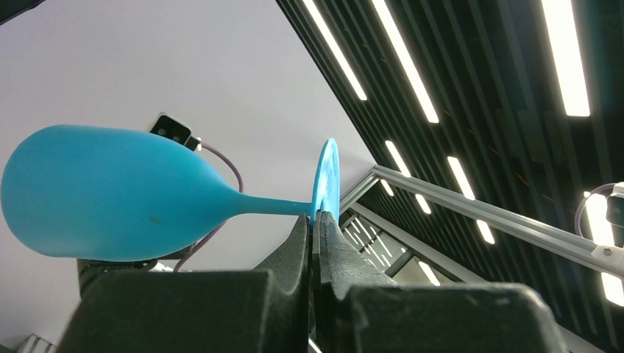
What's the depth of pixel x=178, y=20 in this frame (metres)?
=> 0.684
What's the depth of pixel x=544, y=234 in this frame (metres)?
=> 0.526
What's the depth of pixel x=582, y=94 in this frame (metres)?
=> 1.393
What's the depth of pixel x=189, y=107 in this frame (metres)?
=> 0.736
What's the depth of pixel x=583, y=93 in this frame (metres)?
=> 1.386
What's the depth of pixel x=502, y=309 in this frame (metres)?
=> 0.032
